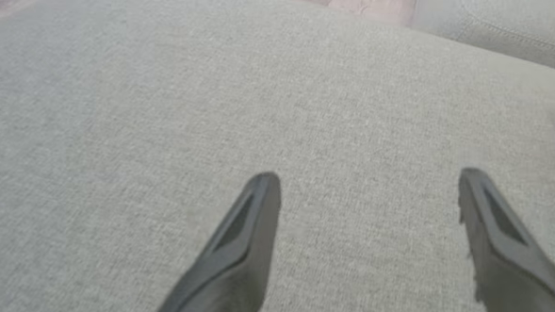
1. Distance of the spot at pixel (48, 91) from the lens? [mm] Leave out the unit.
303
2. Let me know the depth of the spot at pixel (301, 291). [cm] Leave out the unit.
20.8
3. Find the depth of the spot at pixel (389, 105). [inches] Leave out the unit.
12.6
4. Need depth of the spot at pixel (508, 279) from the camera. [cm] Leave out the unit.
7.2
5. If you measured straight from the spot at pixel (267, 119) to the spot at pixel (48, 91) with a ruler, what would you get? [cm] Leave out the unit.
13.1
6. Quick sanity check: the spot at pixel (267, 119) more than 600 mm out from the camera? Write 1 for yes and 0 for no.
0
